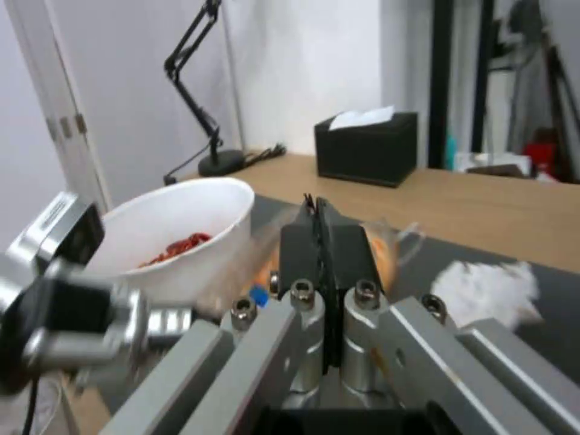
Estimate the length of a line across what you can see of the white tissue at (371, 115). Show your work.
Actual size ≈ 13.3 cm
Endpoints: (332, 121), (393, 113)
Apparent size = √((393 − 332)² + (121 − 113)²) = 62 px
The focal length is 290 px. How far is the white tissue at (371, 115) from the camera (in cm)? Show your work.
Distance = focal length × actual size / apparent size = 290 × 13.3 / 62 = 62.2 cm
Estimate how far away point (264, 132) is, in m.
0.989
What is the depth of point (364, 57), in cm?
67.4
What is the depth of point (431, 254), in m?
0.413
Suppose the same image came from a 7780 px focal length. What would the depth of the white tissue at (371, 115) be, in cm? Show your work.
Distance = focal length × actual size / apparent size = 7780 × 13.3 / 62 = 1668.9 cm
